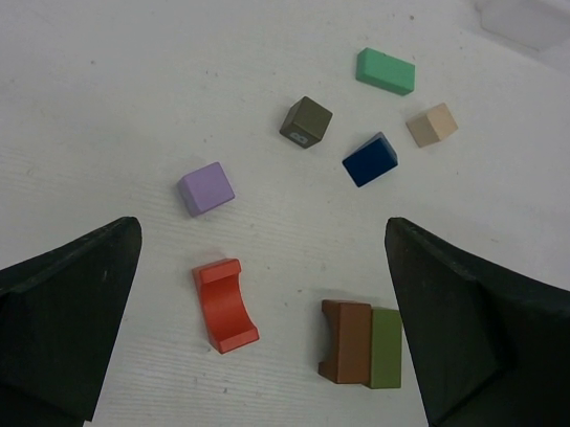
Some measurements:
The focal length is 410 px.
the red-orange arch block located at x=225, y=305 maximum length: 6.0 centimeters
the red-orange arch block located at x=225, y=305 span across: 3.2 centimeters
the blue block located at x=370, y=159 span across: 3.1 centimeters
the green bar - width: 3.4 centimeters
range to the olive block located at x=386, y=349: 32.1 centimeters
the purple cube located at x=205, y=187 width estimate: 3.6 centimeters
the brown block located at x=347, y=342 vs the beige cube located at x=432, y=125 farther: The beige cube
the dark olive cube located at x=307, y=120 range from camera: 33.3 centimeters
